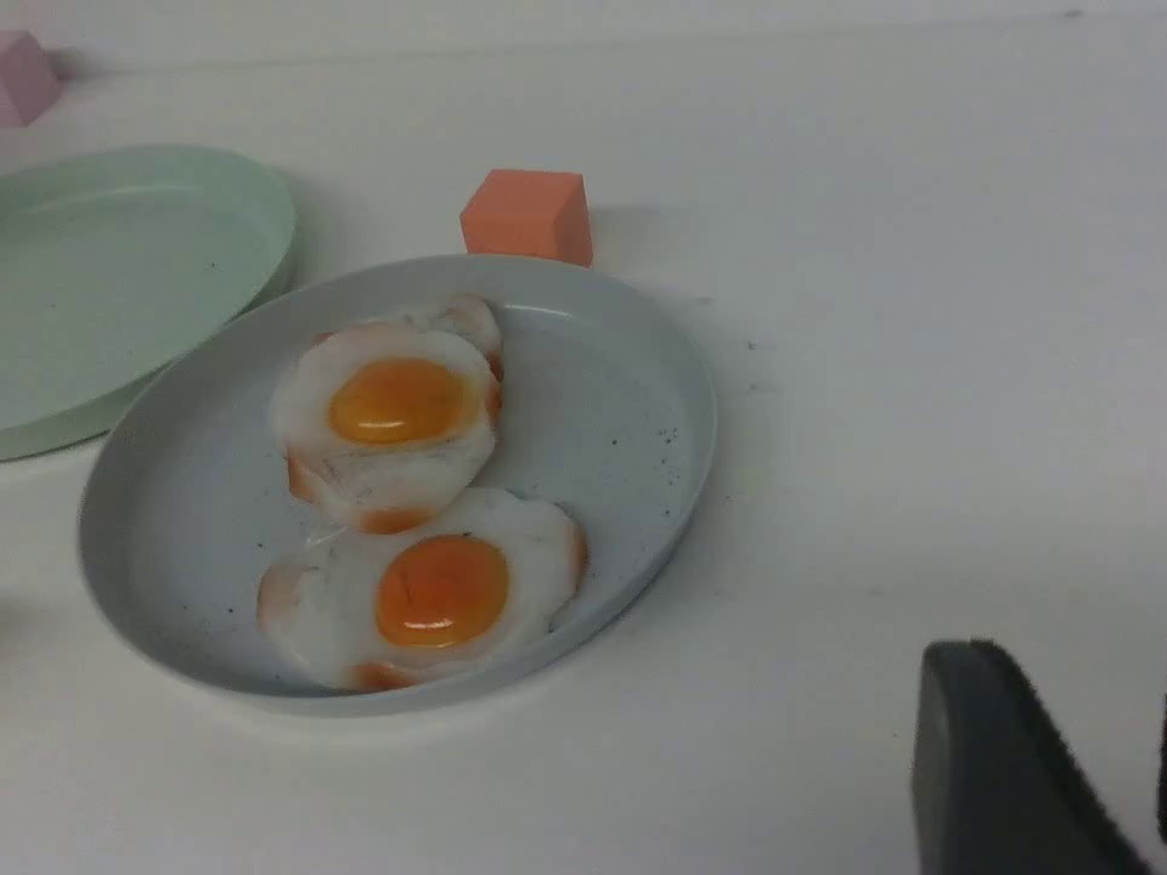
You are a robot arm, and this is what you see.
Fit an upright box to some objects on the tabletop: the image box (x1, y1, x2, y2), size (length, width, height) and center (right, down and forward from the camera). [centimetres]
- gray plate: [79, 256, 716, 716]; [17.7, 17.5, 1.8]; [-5.3, 0.5, 34.2] cm

